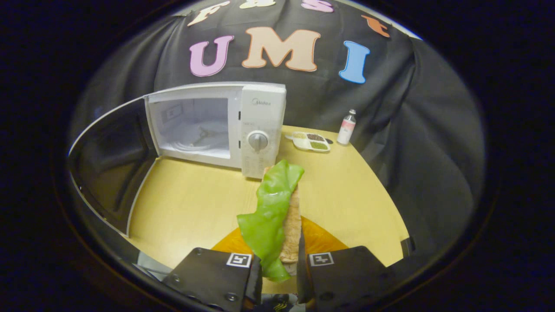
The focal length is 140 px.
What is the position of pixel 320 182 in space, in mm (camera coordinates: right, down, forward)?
(135, 81, 424)

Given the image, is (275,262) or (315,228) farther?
(315,228)

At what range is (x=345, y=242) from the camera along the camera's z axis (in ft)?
0.80

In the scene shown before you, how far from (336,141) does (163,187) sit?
2.579ft

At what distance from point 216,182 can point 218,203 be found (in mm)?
78

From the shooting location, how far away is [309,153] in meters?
0.56

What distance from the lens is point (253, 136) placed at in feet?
0.99

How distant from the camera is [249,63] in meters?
0.56

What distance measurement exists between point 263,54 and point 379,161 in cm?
111.5

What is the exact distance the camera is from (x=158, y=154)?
1.243 feet

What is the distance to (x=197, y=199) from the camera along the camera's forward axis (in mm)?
303

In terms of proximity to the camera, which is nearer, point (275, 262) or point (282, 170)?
point (275, 262)

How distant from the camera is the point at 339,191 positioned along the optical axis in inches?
15.56

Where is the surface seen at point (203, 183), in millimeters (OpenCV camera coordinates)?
(-212, 78, 350)

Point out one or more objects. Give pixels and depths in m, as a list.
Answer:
- microwave oven (263, 130): 0.299 m

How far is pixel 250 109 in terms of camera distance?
27.1 cm

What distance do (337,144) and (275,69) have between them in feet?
1.82

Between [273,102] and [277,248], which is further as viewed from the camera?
[273,102]
